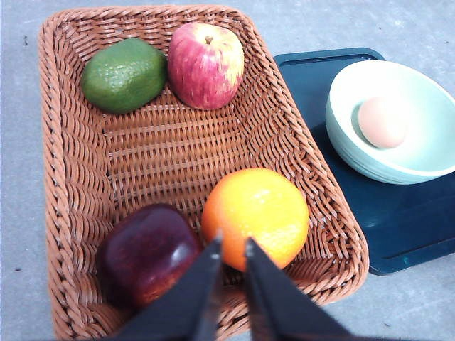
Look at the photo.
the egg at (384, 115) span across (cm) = 5.2
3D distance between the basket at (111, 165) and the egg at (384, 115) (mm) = 274
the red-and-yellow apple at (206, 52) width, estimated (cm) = 6.7
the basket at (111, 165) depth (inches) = 11.1
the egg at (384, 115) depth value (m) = 0.338
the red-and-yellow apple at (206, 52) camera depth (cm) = 27.3
